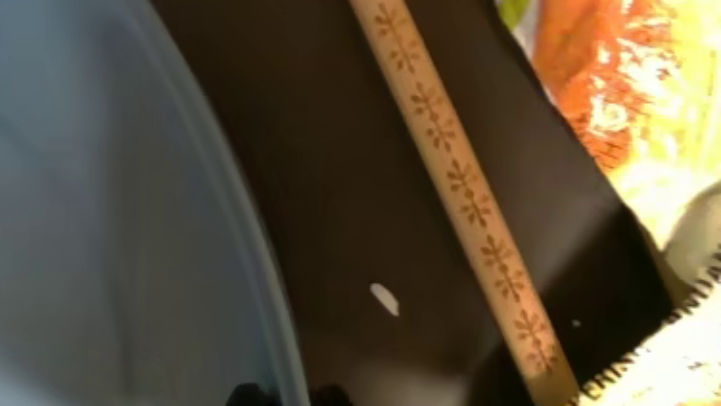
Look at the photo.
- depth at point <691, 90>: 8.4 cm.
- depth at point <273, 45>: 10.1 cm.
- depth at point <616, 184>: 9.4 cm.
